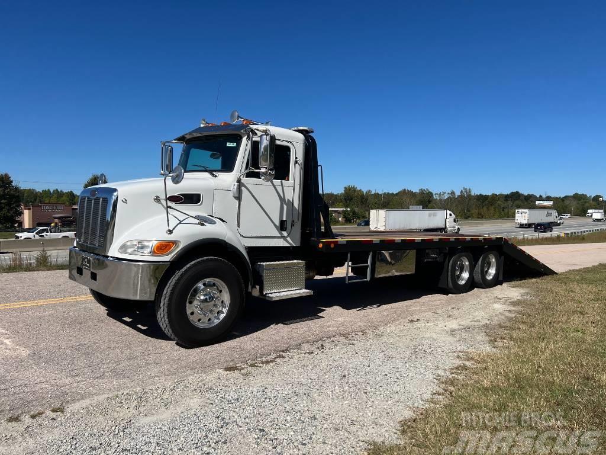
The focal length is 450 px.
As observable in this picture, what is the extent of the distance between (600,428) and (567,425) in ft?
0.73

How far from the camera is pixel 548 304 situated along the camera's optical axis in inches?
325

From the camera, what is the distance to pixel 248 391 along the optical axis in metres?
4.04

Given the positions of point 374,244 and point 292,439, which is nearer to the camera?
point 292,439

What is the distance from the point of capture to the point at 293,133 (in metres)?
6.73

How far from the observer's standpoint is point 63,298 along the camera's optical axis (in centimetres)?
766

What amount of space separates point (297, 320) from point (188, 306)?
6.77 feet

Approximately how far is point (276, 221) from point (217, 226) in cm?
110

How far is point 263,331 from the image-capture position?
241 inches

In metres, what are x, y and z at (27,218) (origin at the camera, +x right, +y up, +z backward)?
(-41.53, 1.29, -68.12)

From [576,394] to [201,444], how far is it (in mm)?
3199

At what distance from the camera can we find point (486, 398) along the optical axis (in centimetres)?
381

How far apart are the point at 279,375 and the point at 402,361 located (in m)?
1.43

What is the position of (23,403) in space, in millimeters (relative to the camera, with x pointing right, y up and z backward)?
(-2289, -1441, -3699)

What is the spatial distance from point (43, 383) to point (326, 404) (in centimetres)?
260

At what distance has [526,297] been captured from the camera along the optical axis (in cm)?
918

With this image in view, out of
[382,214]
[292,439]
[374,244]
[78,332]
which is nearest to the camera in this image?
[292,439]

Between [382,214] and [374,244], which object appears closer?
[374,244]

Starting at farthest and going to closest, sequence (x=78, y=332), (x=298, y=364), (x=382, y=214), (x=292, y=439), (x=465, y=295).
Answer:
(x=382, y=214)
(x=465, y=295)
(x=78, y=332)
(x=298, y=364)
(x=292, y=439)

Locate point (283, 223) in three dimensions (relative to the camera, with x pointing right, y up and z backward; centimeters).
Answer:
(-28, 6, -652)

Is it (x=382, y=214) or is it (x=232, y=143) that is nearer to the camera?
(x=232, y=143)

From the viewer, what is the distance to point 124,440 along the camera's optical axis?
10.3 ft

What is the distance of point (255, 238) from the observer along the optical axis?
621 centimetres
